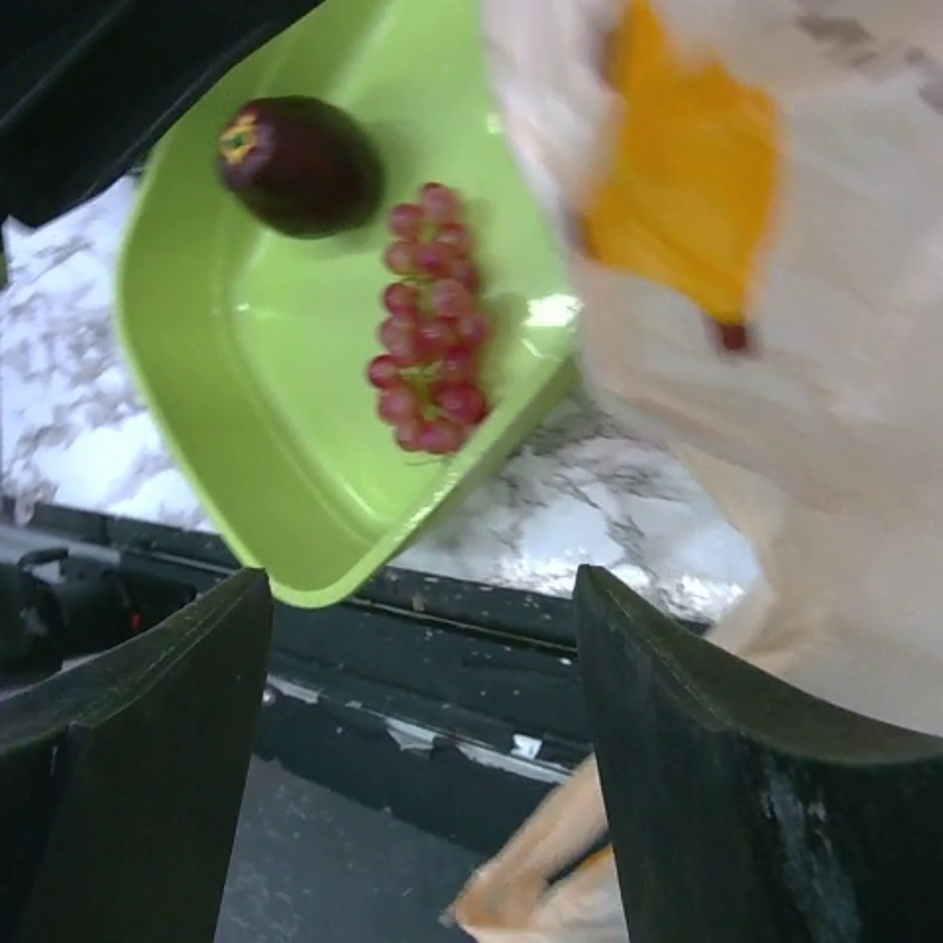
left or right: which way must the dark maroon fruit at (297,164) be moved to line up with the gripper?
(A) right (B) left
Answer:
A
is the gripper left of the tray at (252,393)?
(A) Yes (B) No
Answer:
B
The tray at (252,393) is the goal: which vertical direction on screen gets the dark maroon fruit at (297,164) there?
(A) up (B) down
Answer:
B
